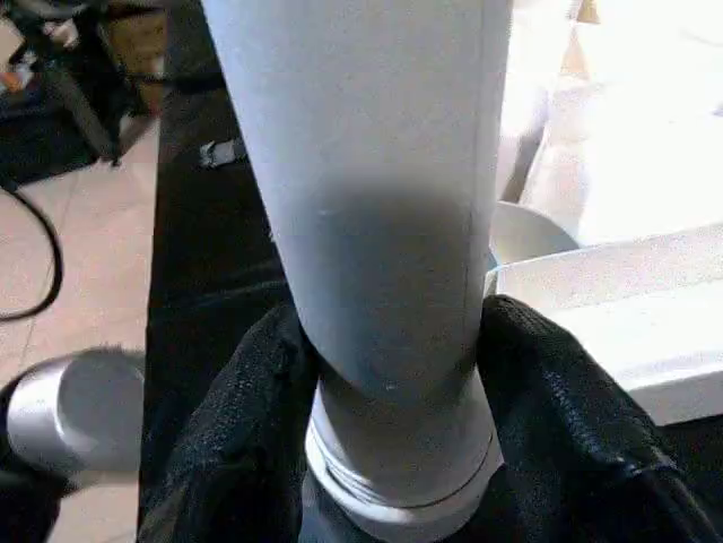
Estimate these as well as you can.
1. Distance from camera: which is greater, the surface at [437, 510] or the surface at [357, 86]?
surface at [437, 510]
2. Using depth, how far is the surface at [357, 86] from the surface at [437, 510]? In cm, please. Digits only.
11
